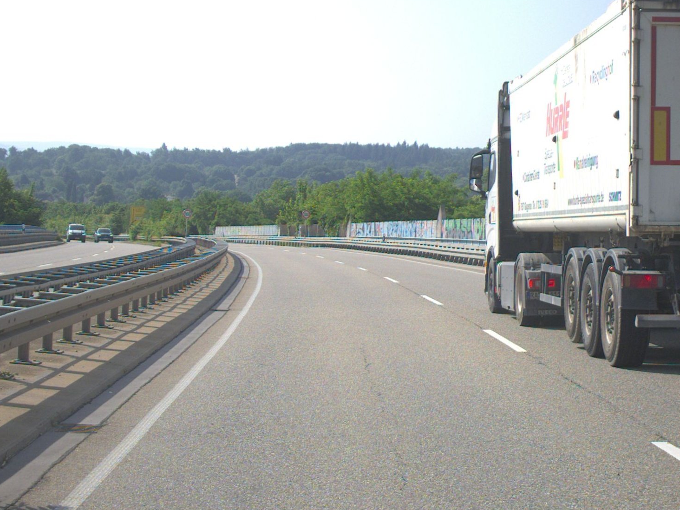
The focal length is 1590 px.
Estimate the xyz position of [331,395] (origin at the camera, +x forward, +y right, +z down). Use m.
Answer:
(14.17, -0.08, 1.24)

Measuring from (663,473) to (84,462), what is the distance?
142 inches

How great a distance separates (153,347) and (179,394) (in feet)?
13.8

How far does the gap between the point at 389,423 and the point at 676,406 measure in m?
2.71

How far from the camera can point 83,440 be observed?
36.5 feet

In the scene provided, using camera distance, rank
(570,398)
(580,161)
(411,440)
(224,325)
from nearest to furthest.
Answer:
(411,440), (570,398), (580,161), (224,325)

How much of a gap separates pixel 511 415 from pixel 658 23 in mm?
4317

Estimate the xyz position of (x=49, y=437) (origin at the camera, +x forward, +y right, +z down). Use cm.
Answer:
(1100, -200, 125)

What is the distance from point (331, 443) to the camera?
36.3 ft

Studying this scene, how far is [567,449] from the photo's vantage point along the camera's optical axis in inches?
426

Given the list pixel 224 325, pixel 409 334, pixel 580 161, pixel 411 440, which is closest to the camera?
pixel 411 440

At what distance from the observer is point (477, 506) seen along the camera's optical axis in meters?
8.66

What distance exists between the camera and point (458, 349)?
1935 centimetres

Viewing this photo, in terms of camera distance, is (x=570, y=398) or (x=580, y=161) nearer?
(x=570, y=398)

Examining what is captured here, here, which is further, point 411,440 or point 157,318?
point 157,318

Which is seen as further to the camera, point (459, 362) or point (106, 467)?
point (459, 362)

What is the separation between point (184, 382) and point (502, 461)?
17.7ft

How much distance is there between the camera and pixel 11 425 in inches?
439

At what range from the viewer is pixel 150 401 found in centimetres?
1350

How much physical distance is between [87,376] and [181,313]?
9.85 meters

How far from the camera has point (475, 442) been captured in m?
11.1

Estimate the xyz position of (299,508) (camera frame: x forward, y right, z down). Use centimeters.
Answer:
(858, -22, 135)

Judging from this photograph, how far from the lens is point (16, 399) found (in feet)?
41.3
